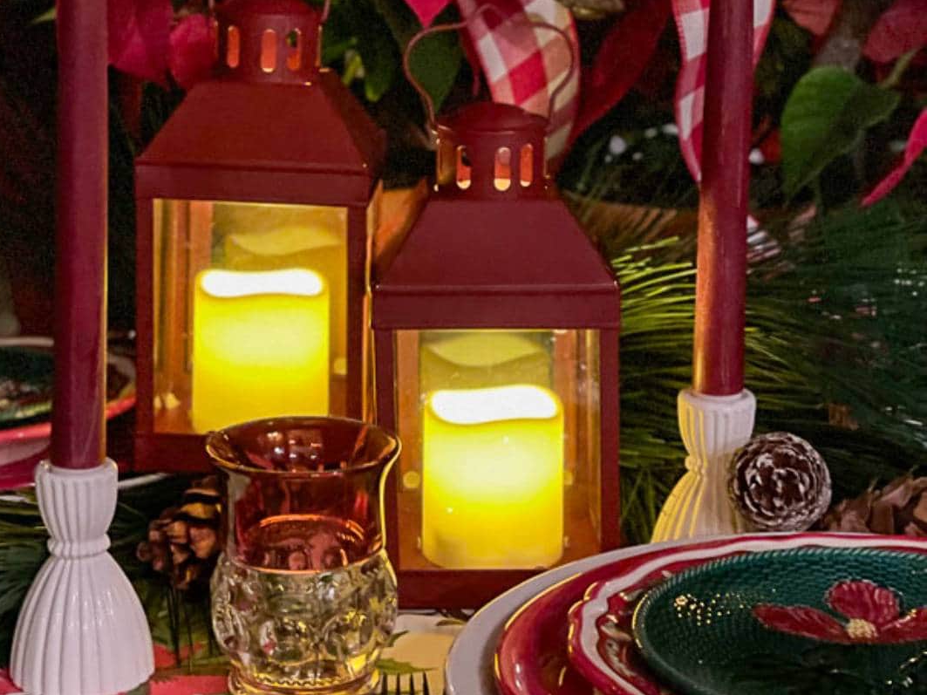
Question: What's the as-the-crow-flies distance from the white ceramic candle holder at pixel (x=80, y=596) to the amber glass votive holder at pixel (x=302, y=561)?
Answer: About 3.7 inches.

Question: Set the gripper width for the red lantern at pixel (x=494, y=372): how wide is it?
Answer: About 4.1 inches.

